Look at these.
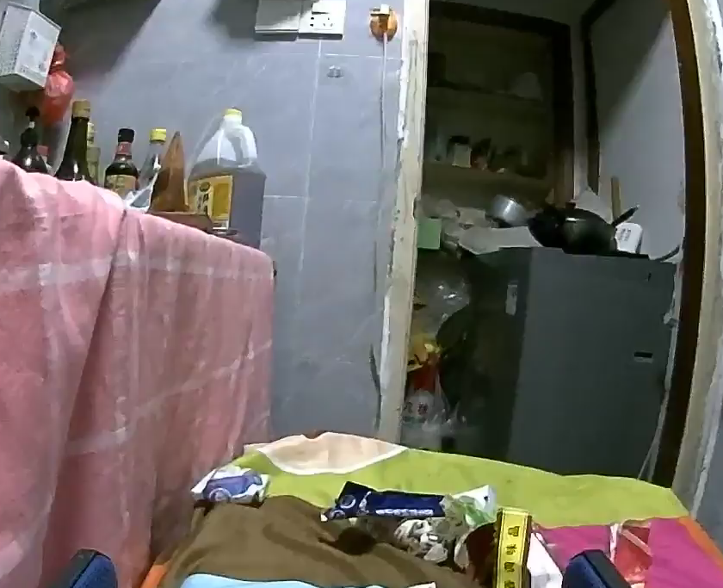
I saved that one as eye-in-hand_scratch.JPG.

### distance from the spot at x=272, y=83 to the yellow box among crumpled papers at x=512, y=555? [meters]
0.919 m

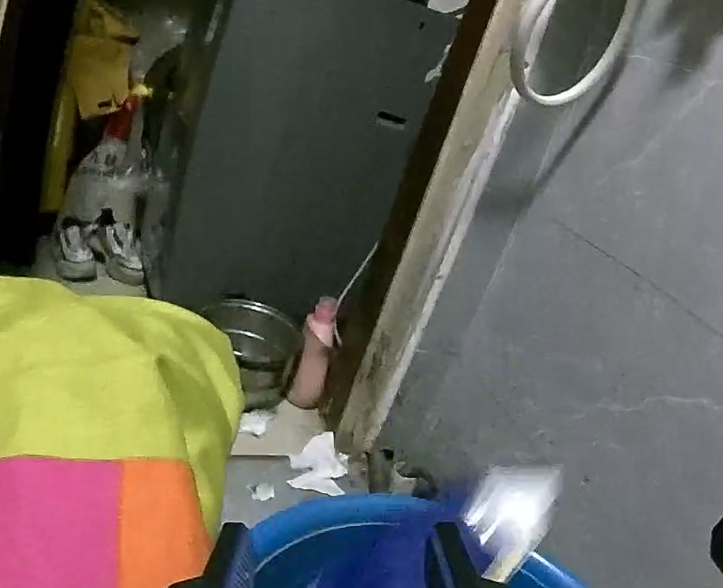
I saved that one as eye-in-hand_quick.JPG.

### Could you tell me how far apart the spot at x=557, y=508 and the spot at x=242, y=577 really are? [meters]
0.690 m

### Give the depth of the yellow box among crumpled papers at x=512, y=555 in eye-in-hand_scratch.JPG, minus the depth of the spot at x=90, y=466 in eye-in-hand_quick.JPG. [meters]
0.135 m

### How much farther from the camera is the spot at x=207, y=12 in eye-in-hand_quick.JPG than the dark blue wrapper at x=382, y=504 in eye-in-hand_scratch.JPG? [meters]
0.687 m

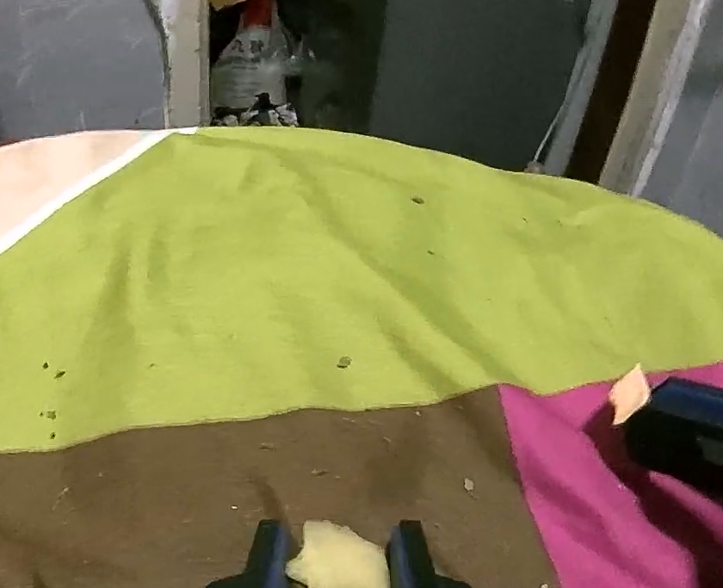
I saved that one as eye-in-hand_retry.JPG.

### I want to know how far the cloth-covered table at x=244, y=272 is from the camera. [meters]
0.184 m

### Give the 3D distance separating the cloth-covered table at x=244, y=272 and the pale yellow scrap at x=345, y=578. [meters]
0.114 m

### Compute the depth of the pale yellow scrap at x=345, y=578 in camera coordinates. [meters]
0.101 m

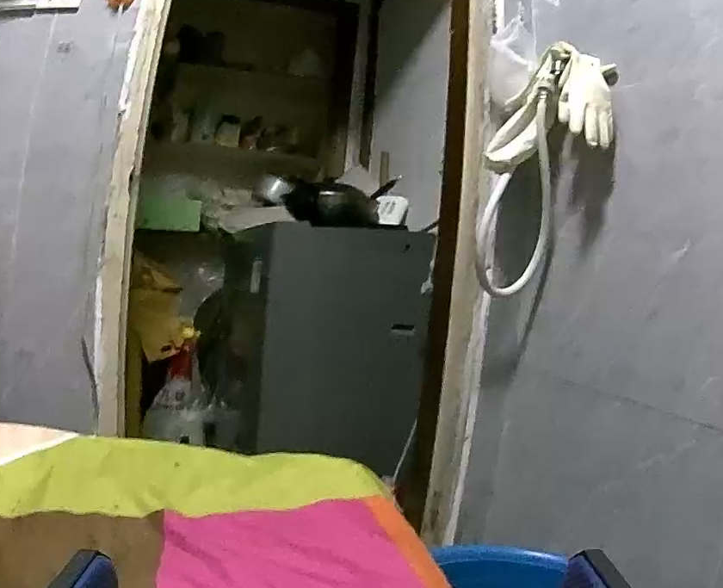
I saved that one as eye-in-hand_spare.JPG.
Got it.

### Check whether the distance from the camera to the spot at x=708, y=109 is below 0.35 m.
No

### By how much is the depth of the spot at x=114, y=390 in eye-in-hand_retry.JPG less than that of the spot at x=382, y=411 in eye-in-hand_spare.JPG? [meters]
1.305 m

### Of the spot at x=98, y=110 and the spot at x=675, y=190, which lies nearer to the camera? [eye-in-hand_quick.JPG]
The spot at x=675, y=190

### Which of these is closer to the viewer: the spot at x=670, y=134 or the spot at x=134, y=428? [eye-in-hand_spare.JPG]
The spot at x=670, y=134

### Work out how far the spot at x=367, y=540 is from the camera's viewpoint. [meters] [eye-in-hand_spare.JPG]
0.356 m

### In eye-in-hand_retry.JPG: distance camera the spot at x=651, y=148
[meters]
0.807 m

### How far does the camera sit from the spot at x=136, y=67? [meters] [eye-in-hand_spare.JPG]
0.844 m

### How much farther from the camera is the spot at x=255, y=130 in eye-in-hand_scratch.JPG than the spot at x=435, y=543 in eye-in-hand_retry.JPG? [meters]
0.843 m

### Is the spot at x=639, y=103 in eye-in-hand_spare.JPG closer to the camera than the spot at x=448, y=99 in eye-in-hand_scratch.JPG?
Yes

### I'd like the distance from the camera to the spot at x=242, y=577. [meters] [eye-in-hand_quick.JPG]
0.095 m

